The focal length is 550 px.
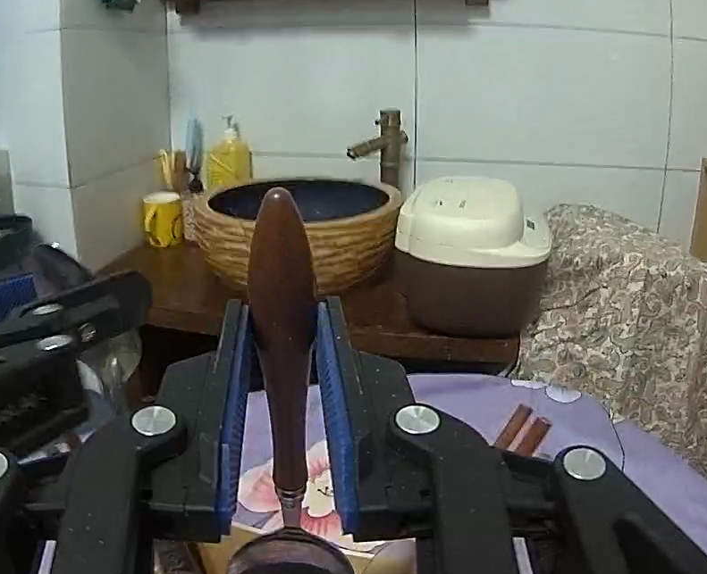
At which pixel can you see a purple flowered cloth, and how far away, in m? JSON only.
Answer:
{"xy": [684, 511], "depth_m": 0.429}

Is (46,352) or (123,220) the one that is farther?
(123,220)

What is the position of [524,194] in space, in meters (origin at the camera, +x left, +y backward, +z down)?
(-0.382, -1.173, -0.193)

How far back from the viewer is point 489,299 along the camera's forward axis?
2.489ft

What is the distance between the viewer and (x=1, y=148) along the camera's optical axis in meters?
0.890

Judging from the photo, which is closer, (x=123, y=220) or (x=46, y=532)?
(x=46, y=532)

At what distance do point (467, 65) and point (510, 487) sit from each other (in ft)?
3.746

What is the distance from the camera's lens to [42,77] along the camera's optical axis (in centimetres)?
82.6

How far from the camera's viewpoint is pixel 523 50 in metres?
1.052

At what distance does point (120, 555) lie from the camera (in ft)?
0.187

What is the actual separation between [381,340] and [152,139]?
0.734 m

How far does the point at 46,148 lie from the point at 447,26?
2.800ft

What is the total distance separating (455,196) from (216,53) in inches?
27.76

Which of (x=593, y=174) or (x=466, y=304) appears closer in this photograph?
(x=466, y=304)

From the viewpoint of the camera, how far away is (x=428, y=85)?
1115 millimetres

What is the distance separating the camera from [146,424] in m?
0.081

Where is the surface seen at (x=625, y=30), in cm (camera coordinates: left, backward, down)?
(-61.1, -99.5, -51.5)

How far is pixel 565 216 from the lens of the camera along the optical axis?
1029 mm
